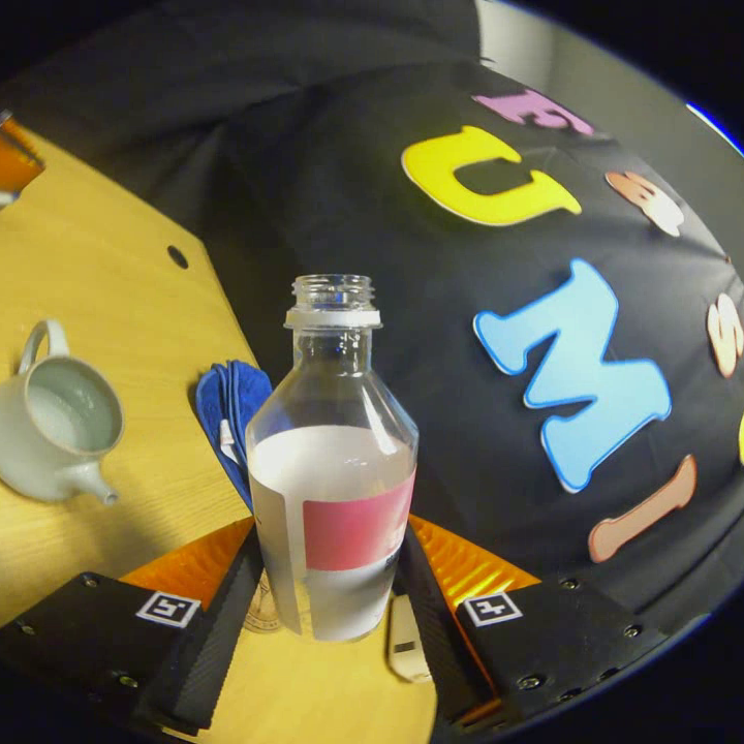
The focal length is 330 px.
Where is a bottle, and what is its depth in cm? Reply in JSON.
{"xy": [330, 432], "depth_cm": 8.3}
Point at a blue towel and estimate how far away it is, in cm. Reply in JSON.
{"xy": [233, 389], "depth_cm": 30.1}
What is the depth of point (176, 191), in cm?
55.6
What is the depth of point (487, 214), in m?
0.38
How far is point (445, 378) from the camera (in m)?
0.38
